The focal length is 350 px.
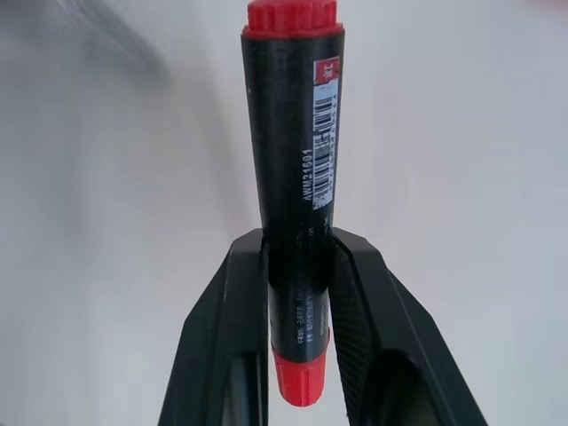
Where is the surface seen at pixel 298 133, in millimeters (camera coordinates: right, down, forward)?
(4, -15, 65)

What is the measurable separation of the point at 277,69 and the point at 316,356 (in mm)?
83

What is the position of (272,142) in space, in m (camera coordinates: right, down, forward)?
(-0.001, -0.014, 0.067)

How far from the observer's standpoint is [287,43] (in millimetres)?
59

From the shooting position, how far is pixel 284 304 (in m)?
0.09

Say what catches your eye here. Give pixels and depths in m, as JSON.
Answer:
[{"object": "black marker", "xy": [294, 192], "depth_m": 0.072}]

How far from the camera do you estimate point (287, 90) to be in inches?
2.44

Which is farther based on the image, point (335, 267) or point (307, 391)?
point (307, 391)

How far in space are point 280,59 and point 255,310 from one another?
4.4cm

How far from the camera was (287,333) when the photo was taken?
3.88 inches

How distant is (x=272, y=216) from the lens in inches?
3.05

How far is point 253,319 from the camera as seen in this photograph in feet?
0.20

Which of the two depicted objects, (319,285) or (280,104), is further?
(319,285)

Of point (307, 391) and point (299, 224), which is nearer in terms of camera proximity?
point (299, 224)

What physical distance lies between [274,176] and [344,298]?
0.03 meters

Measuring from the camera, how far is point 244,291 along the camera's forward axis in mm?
65

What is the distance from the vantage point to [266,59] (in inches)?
2.40
